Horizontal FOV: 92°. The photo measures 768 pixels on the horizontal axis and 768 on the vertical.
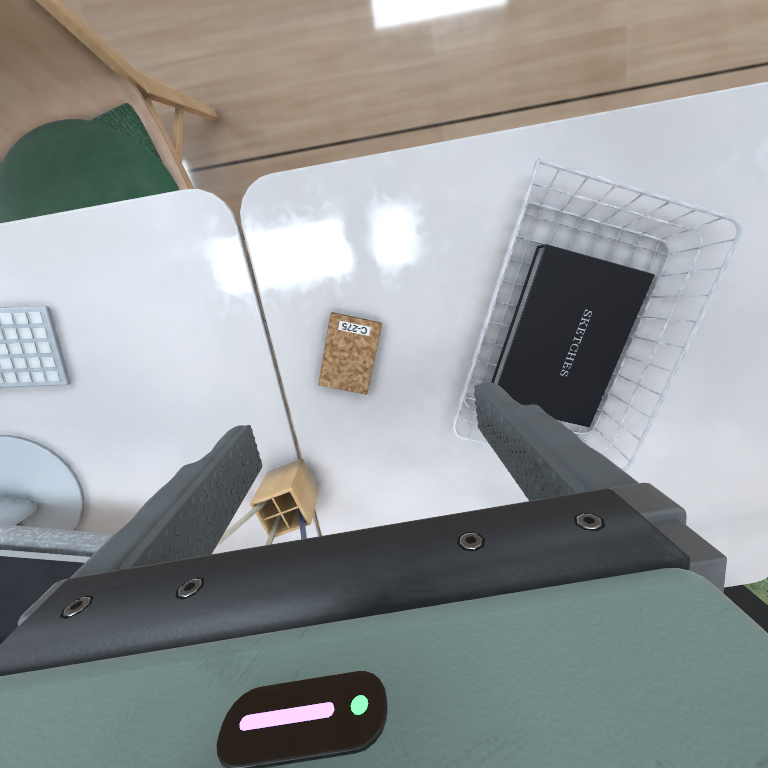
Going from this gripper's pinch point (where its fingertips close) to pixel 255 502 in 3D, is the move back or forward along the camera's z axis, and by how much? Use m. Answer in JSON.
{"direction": "forward", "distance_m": 0.332}

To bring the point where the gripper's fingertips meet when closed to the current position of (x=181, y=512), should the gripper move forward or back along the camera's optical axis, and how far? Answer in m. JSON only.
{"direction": "back", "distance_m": 0.069}

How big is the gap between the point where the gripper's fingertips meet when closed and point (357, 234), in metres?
0.394

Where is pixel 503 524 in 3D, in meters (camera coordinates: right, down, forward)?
(0.022, 0.026, 0.067)

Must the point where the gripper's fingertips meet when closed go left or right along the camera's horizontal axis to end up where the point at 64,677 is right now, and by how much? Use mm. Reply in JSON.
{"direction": "left", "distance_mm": 36}

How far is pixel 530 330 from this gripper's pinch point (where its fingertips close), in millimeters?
406

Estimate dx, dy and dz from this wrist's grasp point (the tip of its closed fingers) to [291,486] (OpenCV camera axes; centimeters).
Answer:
(-12.0, 12.2, 33.2)

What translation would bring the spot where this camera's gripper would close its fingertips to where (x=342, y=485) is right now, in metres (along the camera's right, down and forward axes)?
(-0.060, 0.147, 0.428)

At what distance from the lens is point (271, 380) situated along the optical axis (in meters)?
0.559

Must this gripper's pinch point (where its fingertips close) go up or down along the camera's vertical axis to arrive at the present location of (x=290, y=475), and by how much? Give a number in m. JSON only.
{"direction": "down", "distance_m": 0.115}

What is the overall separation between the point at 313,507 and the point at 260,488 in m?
0.084

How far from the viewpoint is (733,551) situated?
67.3 cm

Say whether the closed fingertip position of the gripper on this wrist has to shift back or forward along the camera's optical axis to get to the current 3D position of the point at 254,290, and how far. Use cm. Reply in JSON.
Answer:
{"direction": "forward", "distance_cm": 34.0}

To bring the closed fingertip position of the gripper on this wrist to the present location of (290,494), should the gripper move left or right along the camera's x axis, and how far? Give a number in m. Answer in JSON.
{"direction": "left", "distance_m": 0.134}

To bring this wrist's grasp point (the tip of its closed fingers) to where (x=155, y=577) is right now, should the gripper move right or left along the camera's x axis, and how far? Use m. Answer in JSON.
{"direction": "left", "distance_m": 0.034}

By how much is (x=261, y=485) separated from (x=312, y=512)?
8.8 cm

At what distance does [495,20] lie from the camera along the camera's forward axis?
1.048m

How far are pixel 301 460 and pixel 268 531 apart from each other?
11.3 cm

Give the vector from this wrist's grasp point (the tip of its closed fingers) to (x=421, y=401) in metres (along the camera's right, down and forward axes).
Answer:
(0.068, 0.006, 0.391)

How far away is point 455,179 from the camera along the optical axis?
1.608ft
